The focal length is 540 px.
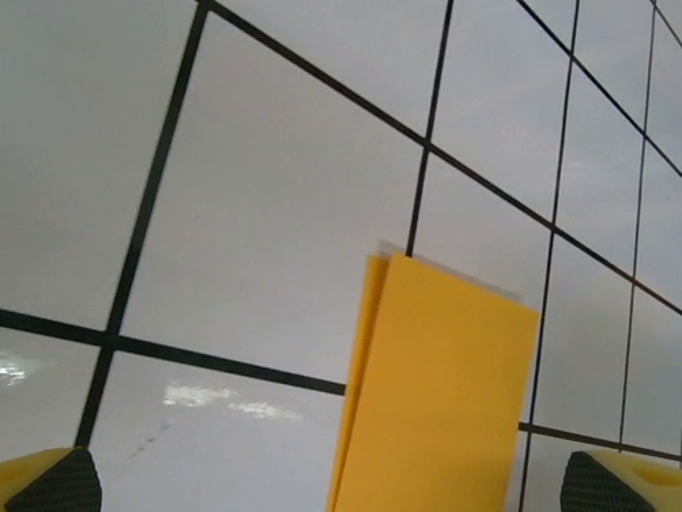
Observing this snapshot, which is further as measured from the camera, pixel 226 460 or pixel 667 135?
pixel 667 135

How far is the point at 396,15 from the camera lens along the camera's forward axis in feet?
0.691

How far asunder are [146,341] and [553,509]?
22.4cm

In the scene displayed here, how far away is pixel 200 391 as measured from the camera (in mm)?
147

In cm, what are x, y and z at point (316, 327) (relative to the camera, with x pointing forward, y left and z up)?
(17.4, 0.8, -2.3)

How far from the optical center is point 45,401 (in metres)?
0.121

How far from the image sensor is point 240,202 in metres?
0.159

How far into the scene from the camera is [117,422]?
0.132m

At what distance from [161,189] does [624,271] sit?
290mm

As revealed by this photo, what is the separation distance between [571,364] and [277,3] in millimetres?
223

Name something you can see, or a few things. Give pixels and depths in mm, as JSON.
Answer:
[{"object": "folded paper", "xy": [436, 424], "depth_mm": 209}]

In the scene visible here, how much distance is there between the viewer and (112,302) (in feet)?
0.437

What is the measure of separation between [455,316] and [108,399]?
139 mm

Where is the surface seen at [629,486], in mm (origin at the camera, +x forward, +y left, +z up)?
(76, -41, -33)

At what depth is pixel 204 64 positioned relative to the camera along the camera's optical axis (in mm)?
155

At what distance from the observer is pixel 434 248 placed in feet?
0.707

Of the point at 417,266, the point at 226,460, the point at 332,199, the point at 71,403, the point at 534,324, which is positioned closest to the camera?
the point at 71,403

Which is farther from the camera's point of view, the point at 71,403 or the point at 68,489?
the point at 71,403
